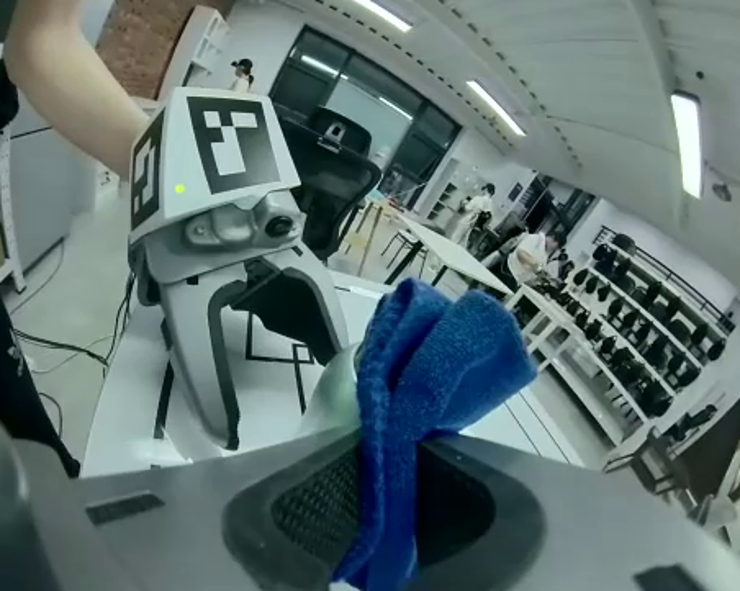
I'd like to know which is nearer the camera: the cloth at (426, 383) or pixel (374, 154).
cloth at (426, 383)
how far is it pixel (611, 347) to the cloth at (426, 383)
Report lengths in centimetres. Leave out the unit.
343.3
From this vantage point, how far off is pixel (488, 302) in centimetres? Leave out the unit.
8.9
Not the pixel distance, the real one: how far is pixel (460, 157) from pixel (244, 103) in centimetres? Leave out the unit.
530.5
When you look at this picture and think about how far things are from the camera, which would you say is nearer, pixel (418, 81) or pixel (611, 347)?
pixel (611, 347)
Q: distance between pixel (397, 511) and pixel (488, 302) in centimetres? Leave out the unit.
8.8
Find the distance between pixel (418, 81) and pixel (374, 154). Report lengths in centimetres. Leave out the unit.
155.9
